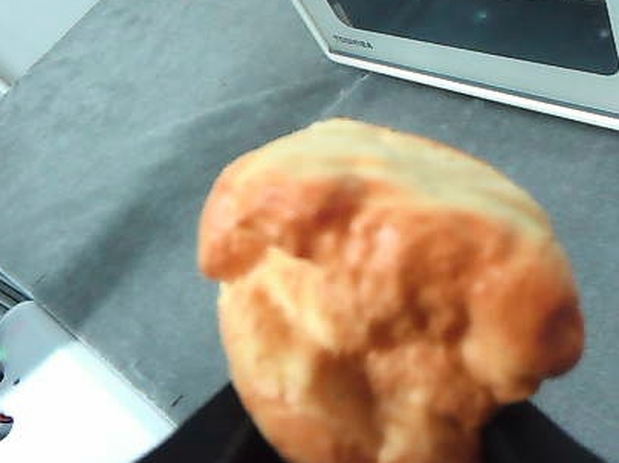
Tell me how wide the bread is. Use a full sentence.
Edge to edge, the bread spans 4.6 cm.

